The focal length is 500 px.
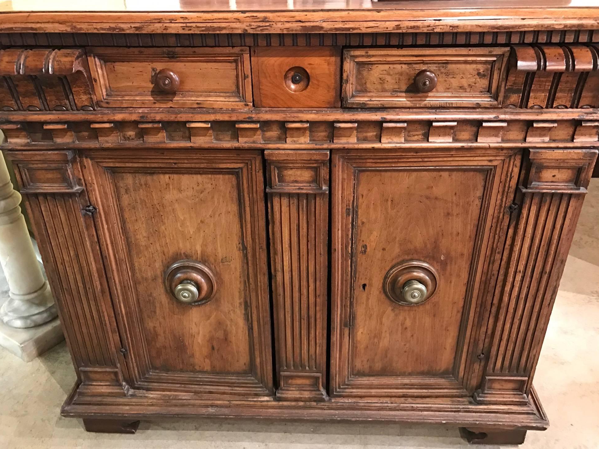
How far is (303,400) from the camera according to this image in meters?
1.36

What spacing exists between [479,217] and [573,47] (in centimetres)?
38

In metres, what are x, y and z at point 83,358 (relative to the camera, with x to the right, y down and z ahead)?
(-0.58, 0.36, 1.35)

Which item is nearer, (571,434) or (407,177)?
(407,177)

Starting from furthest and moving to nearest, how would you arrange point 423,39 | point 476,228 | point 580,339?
1. point 580,339
2. point 476,228
3. point 423,39

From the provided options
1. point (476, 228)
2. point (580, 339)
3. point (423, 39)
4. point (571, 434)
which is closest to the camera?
point (423, 39)

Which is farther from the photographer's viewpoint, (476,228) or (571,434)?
(571,434)

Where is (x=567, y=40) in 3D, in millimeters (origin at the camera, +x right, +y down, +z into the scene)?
(505, -346, 939)

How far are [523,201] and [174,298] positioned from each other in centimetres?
86

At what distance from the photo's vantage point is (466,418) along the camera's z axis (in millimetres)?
1320

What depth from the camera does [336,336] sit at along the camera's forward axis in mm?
1279

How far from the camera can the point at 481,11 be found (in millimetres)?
928

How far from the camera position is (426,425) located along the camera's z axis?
140cm

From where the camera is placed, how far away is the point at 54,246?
119 cm

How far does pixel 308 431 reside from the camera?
4.73 ft

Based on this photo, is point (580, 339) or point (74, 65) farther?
point (580, 339)

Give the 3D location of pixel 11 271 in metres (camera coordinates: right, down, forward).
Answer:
(-0.96, 0.16, 1.68)

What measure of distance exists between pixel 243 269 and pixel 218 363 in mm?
314

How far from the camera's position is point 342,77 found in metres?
0.99

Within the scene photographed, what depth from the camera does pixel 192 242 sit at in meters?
1.19

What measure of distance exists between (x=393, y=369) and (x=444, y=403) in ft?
0.55

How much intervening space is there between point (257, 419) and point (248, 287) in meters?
0.39

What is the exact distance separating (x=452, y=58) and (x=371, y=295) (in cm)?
57
